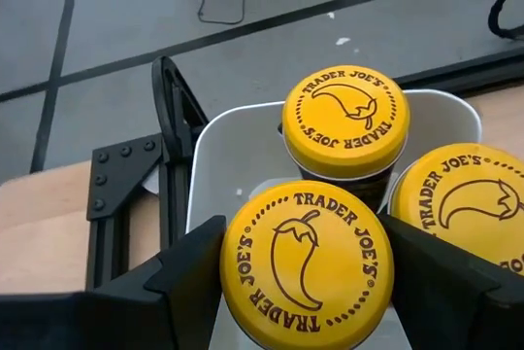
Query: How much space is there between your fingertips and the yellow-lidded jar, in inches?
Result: 1.0 in
